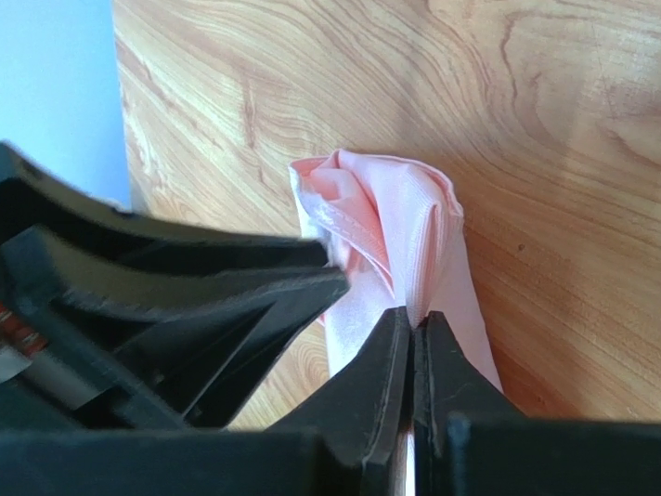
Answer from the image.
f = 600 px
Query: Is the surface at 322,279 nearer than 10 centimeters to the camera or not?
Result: no
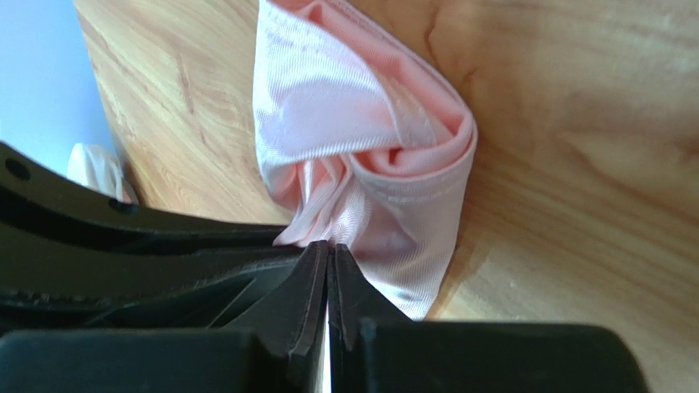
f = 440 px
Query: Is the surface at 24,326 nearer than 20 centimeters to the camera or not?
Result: yes
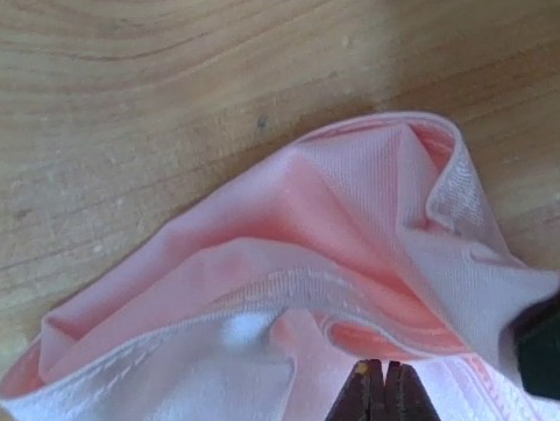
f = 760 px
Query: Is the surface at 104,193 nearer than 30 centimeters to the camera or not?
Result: yes
